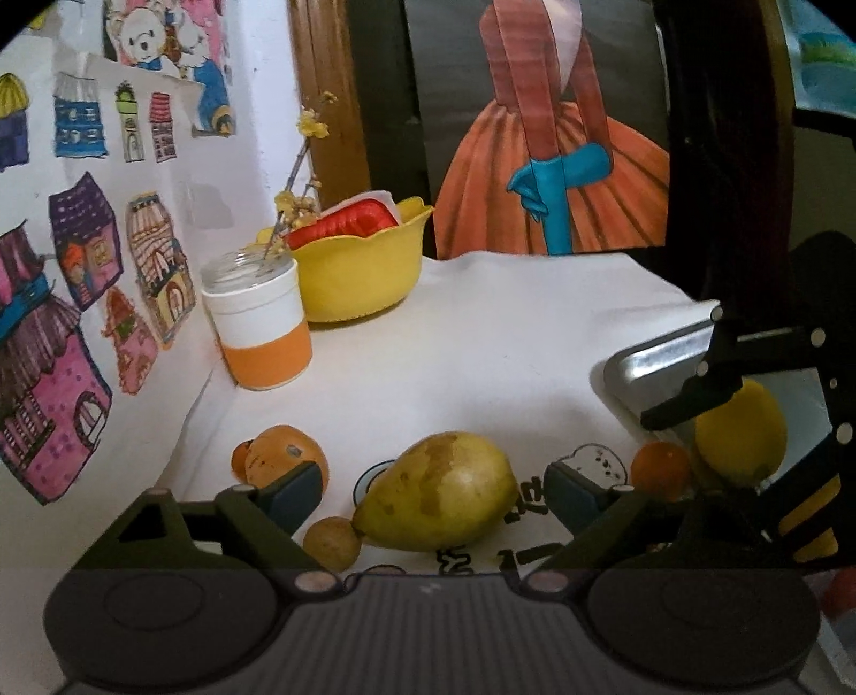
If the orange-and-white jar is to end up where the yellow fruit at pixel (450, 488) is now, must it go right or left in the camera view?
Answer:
right
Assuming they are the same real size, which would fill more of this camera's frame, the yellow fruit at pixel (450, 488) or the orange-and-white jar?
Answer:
the yellow fruit
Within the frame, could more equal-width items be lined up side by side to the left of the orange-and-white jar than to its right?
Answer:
no
